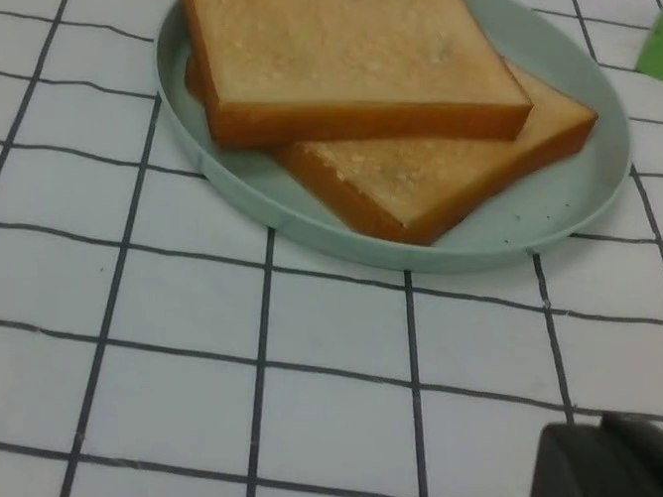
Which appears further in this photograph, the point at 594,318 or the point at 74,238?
the point at 594,318

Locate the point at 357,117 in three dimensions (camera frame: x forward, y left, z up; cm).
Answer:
(31.3, -0.9, 4.5)

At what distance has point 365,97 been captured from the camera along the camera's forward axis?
1.025ft

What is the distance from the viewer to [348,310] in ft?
0.958

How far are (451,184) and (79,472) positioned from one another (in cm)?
15.8

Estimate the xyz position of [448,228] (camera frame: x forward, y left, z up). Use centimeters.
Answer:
(31.6, -4.0, 0.7)

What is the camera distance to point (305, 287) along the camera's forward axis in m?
0.294

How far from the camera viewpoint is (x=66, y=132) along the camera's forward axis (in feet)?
1.049

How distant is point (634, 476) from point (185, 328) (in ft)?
0.606

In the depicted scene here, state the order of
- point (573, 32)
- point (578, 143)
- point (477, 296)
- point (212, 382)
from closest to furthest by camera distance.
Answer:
point (212, 382)
point (477, 296)
point (578, 143)
point (573, 32)

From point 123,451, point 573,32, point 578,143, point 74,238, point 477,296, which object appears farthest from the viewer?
point 573,32

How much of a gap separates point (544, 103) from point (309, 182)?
107 millimetres

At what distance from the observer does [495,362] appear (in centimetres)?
29.1

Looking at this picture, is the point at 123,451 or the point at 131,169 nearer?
the point at 123,451

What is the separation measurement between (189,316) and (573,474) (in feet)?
0.607

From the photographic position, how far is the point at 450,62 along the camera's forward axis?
0.339 metres

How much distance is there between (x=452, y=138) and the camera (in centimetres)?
33.1

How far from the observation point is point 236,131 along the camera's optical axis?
301 millimetres

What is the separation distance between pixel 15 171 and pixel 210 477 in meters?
0.132

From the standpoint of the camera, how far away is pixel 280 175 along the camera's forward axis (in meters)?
0.319

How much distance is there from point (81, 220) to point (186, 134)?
4.8cm

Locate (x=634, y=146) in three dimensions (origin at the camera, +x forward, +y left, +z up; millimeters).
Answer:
(390, -126, 43)

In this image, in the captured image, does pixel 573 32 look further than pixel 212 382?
Yes
